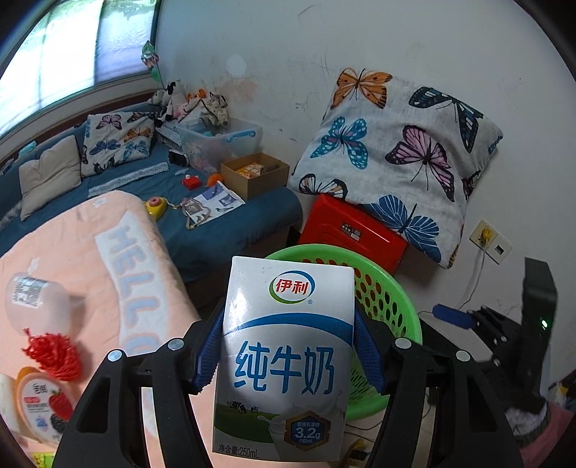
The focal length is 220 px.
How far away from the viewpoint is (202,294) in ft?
2.629

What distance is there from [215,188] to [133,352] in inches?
34.43

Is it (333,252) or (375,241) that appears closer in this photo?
(333,252)

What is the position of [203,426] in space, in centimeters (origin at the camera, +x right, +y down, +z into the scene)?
(-8.2, 17.8, 15.1)

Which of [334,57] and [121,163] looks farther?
[121,163]

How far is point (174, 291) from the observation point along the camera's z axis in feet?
0.865

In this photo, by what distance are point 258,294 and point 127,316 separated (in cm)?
23.2

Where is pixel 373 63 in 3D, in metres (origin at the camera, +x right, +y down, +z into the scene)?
(0.301, -0.631, 0.534)

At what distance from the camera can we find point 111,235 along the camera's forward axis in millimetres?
307

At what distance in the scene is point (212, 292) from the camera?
2.780 feet

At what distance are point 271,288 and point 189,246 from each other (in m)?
0.713

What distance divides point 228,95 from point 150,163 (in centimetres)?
64.9

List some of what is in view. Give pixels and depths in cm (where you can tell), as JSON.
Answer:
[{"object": "fruit yogurt cup", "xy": [43, 407]}, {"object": "milk carton", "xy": [284, 360], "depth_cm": 8.5}, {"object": "green mesh basket", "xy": [392, 299]}, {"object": "red net bag", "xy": [54, 355]}, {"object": "clear plastic cup", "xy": [32, 302]}, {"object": "pink blanket", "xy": [108, 259], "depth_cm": 27.1}]

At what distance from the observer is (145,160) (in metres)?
1.193

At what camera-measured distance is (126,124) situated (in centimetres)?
113.5

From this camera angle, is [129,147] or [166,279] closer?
[166,279]

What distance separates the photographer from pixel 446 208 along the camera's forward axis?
0.457 m

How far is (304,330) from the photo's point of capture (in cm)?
9.2
